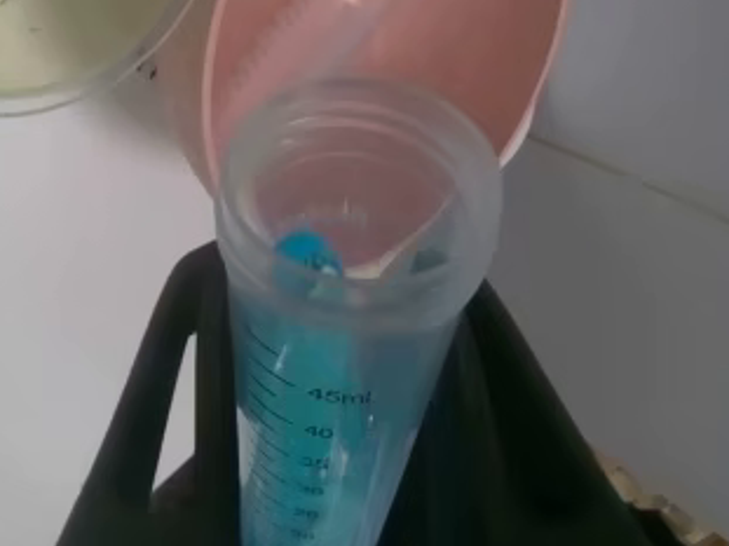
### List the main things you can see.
clear graduated tube with a blue item inside, pink container, round clear dish, black gripper parts

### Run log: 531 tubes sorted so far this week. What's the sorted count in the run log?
531 tubes

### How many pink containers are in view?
one

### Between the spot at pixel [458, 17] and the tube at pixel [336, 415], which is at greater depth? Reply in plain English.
Of the spot at pixel [458, 17] and the tube at pixel [336, 415], the one farther from the camera is the spot at pixel [458, 17].

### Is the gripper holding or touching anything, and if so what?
looks like the clear graduated tube

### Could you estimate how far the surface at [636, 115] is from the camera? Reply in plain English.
The distance from the camera to the surface at [636, 115] is 39.8 cm.

